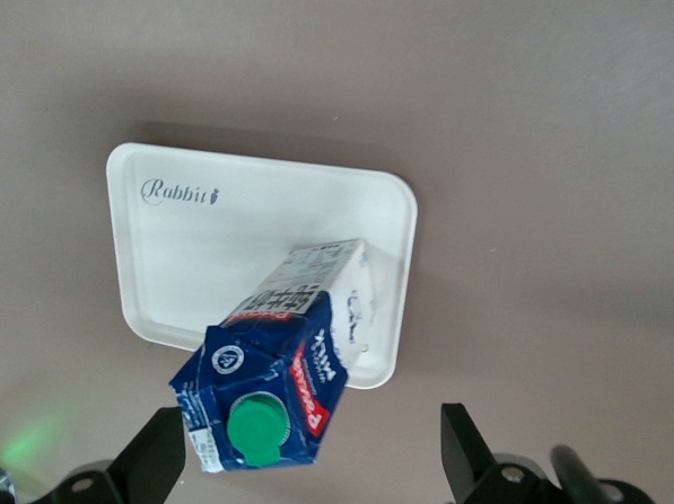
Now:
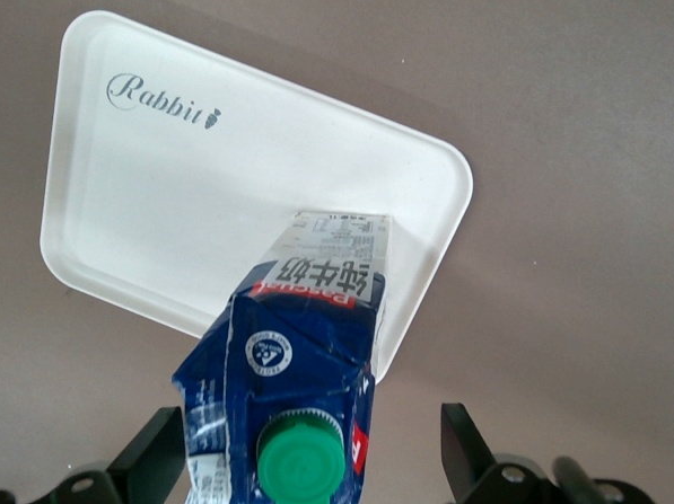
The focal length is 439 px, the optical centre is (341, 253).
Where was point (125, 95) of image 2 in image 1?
[154, 194]
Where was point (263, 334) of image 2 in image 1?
[225, 348]
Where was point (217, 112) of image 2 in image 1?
[216, 190]
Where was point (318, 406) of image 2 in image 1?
[265, 389]
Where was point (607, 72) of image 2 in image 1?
[499, 83]
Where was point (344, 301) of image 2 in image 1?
[283, 316]
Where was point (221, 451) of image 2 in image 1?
[207, 426]
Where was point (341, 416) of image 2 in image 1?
[281, 394]
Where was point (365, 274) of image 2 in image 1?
[311, 293]
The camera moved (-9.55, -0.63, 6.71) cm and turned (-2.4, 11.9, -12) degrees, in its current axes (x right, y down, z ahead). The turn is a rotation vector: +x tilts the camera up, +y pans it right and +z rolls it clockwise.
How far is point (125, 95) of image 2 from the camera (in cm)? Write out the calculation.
In image 1: (154, 194)
Lens distortion: small
Corrected for the turn = (154, 194) rotated by (2.4, -11.9, 12) degrees = (54, 114)
Disparity in x = 54 − 125 = -71 px
Pixels from centre = 54 − 341 = -287 px
Depth = (focal length × move right − pixels from centre × move ahead) / disparity = (439 × (-9.55) − (-287) × 6.71) / (-71) = (-4192.45 − (-1925.77)) / (-71) = -2266.68 / (-71) = 31.9 cm
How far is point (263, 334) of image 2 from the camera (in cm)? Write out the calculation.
In image 1: (225, 348)
Lens distortion: small
Corrected for the turn = (225, 348) rotated by (2.4, -11.9, 12) degrees = (105, 298)
Disparity in x = 105 − 263 = -158 px
Pixels from centre = 105 − 341 = -236 px
Depth = (focal length × move right − pixels from centre × move ahead) / disparity = (439 × (-9.55) − (-236) × 6.71) / (-158) = (-4192.45 − (-1583.56)) / (-158) = -2608.89 / (-158) = 16.5 cm
